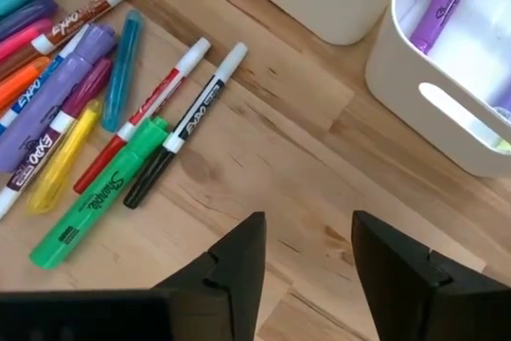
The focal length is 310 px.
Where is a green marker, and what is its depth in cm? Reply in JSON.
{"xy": [79, 221], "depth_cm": 19.7}
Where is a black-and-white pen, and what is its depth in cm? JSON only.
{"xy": [156, 166], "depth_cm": 20.7}
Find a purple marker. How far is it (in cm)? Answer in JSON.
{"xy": [17, 140], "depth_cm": 20.1}
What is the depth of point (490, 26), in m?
0.219
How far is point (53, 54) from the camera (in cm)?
21.8
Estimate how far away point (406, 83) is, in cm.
16.8
